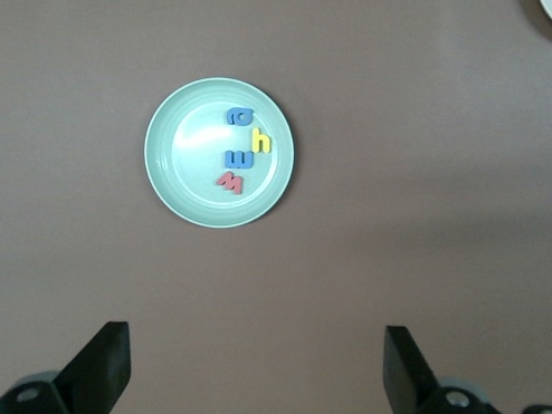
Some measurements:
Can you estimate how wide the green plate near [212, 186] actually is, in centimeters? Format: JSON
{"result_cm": 19.9}
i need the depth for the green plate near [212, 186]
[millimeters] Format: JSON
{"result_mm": 601}
